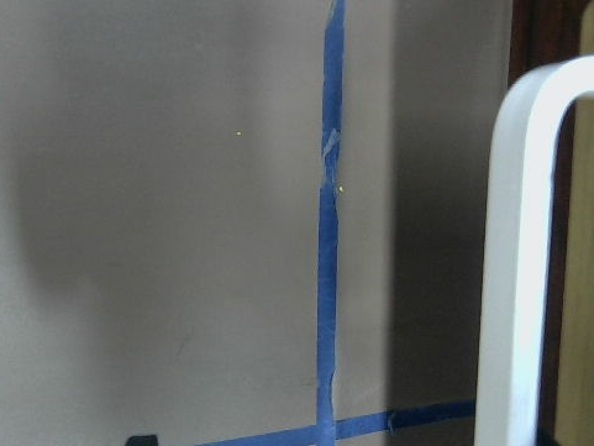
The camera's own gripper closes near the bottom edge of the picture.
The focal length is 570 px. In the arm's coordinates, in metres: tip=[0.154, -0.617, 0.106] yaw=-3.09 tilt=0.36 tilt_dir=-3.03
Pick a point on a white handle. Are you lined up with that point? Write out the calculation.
White handle: pixel (518, 287)
Where the gripper would land: (229, 343)
Gap right in the image ≈ 0.034 m
Gap up in the image ≈ 0.047 m
Image right, in the arm's axes = (cos(yaw), sin(yaw)) = (cos(-3.09), sin(-3.09)) = (-0.999, -0.052)
Image up, in the arm's axes = (-sin(yaw), cos(yaw)) = (0.052, -0.999)
Move = gap right × image right + gap up × image up = 0.034 × (-0.999, -0.052) + 0.047 × (0.052, -0.999) = (-0.032, -0.049) m
Target = tip + move = (0.154, -0.617) + (-0.032, -0.049) = (0.122, -0.666) m
Distance to move = √((-0.032)² + (-0.049)²) = 0.059 m
Lined up (within 0.02 m)? 0.059 ≥ 0.02, so no
